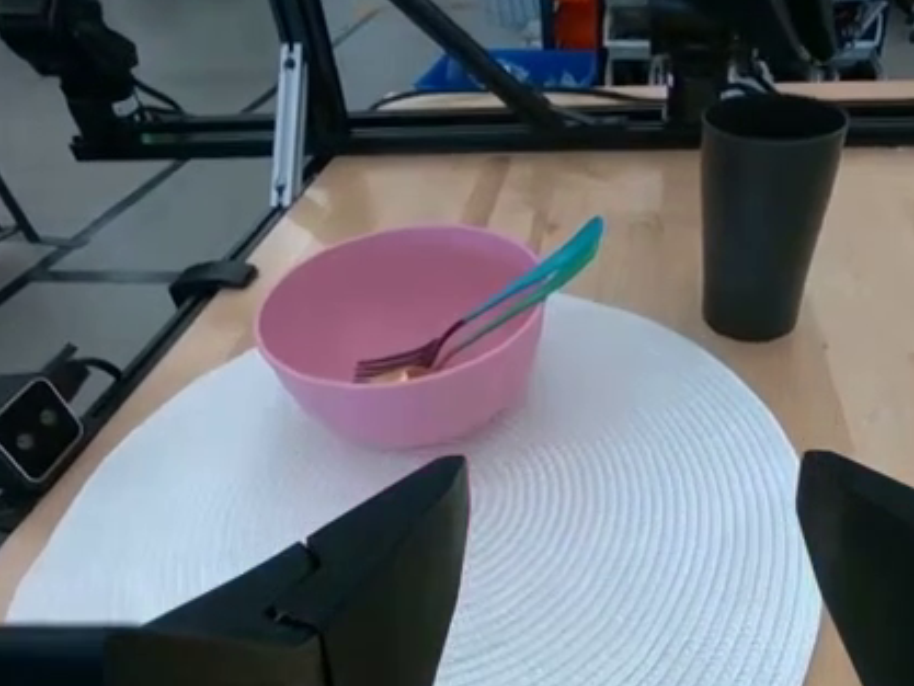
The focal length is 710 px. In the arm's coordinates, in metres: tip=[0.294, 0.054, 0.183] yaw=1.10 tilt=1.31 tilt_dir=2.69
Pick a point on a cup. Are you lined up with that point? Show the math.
Cup: at (750, 150)
Spot straight below the gripper: below the picture
Gap right in the picture ~ 0.083 m
Gap up in the picture ~ 0.277 m
Picture right, in the arm's axes = (cos(yaw), sin(yaw)) = (cos(1.10), sin(1.10)) = (0.454, 0.891)
Picture up, in the arm's axes = (-sin(yaw), cos(yaw)) = (-0.891, 0.454)
Move = gap right * picture right + gap up * picture up = 0.083 * (0.454, 0.891) + 0.277 * (-0.891, 0.454) = (-0.209, 0.200) m
Target = tip + move = (0.294, 0.054) + (-0.209, 0.200) = (0.085, 0.254) m
Distance to move = sqrt((-0.209)**2 + 0.200**2) = 0.289 m
Lined up (within 0.02 m)? 0.289 >= 0.02, so no
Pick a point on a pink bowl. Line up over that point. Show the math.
Pink bowl: at (380, 290)
Spot straight below the gripper: below the picture
Gap right in the picture ~ -0.127 m
Gap up in the picture ~ 0.282 m
Picture right, in the arm's axes = (cos(yaw), sin(yaw)) = (cos(1.10), sin(1.10)) = (0.454, 0.891)
Picture up, in the arm's axes = (-sin(yaw), cos(yaw)) = (-0.891, 0.454)
Move = gap right * picture right + gap up * picture up = -0.127 * (0.454, 0.891) + 0.282 * (-0.891, 0.454) = (-0.309, 0.015) m
Target = tip + move = (0.294, 0.054) + (-0.309, 0.015) = (-0.015, 0.069) m
Distance to move = sqrt((-0.309)**2 + 0.015**2) = 0.309 m
Lined up already (within 0.02 m)? 0.309 >= 0.02, so no
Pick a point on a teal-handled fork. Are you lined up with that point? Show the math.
Teal-handled fork: at (566, 264)
Spot straight below the gripper: below the picture
Gap right in the picture ~ -0.015 m
Gap up in the picture ~ 0.232 m
Picture right, in the arm's axes = (cos(yaw), sin(yaw)) = (cos(1.10), sin(1.10)) = (0.454, 0.891)
Picture up, in the arm's axes = (-sin(yaw), cos(yaw)) = (-0.891, 0.454)
Move = gap right * picture right + gap up * picture up = -0.015 * (0.454, 0.891) + 0.232 * (-0.891, 0.454) = (-0.214, 0.092) m
Target = tip + move = (0.294, 0.054) + (-0.214, 0.092) = (0.080, 0.146) m
Distance to move = sqrt((-0.214)**2 + 0.092**2) = 0.233 m
Lined up (within 0.02 m)? 0.233 >= 0.02, so no
